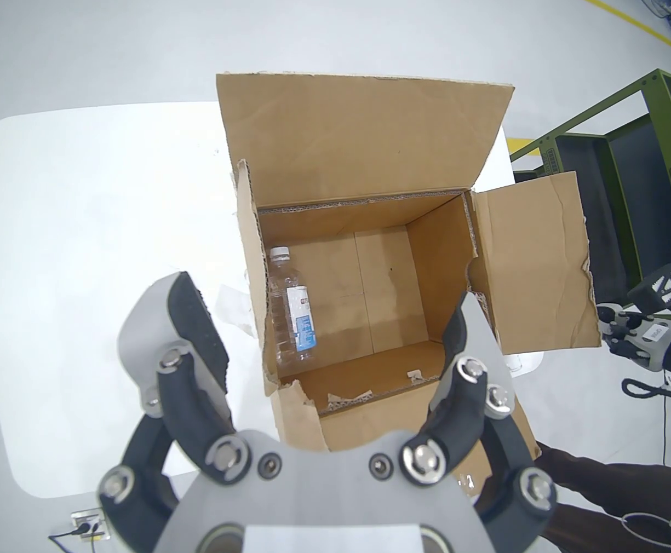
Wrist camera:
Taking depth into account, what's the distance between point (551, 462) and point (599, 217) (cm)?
I'd say 97.6 centimeters.
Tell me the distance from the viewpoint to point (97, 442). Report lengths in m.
Roughly 0.344 meters.
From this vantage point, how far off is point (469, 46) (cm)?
About 145.5 centimeters.
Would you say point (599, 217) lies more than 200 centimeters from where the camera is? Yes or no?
no
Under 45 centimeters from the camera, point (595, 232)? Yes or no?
no
